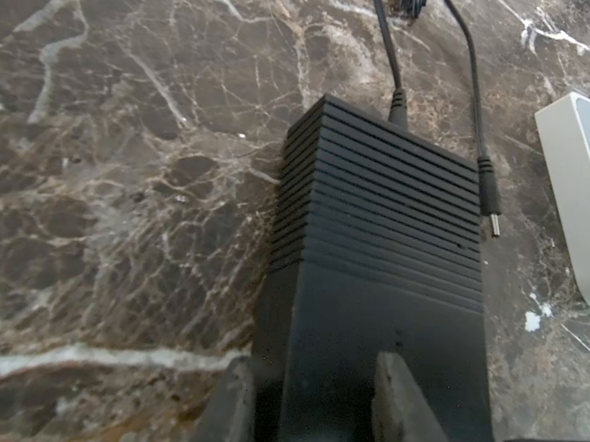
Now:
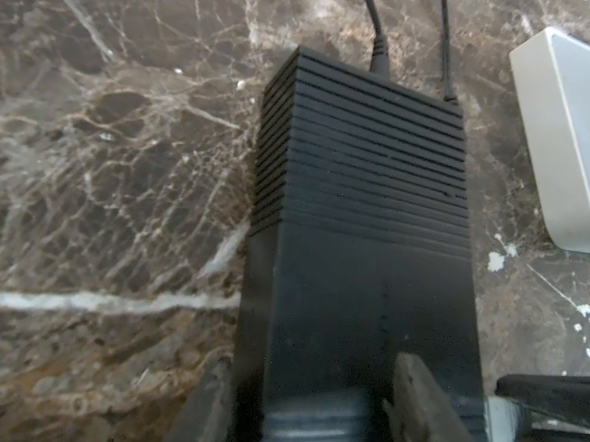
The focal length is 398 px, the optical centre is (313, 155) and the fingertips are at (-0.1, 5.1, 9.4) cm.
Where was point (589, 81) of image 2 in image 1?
out of view
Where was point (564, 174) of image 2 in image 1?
out of view
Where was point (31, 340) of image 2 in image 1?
[116, 395]
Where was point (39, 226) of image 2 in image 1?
[124, 284]
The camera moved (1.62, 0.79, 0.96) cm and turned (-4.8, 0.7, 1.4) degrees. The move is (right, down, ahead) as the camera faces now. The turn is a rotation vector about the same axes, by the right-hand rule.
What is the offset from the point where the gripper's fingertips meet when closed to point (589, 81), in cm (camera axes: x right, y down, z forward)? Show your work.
In image 1: out of view, so can't triangulate
Estimated depth ≈ 20.6 cm
Right of the camera ≈ 14.3 cm
Down from the camera ≈ -3.6 cm
From the fingertips = (right, down, depth) − fingertips = (14.3, -3.6, 20.6) − (-0.1, 5.1, 9.4) = (14.4, -8.7, 11.2) cm
Between the fingers? no
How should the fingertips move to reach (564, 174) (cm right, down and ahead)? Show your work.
In image 1: out of view, so can't triangulate
Estimated depth ≈ 18.2 cm
Right of the camera = (x − centre x) × depth ÷ focal length = (564 − 313) × 18.2 ÷ 398 = 11.5 cm
Down from the camera = (y − centre y) × depth ÷ focal length = (174 − 155) × 18.2 ÷ 398 = 0.9 cm
From the fingertips = (right, down, depth) − fingertips = (11.5, 0.9, 18.2) − (-0.1, 5.1, 9.4) = (11.6, -4.2, 8.8) cm
Between the fingers? no
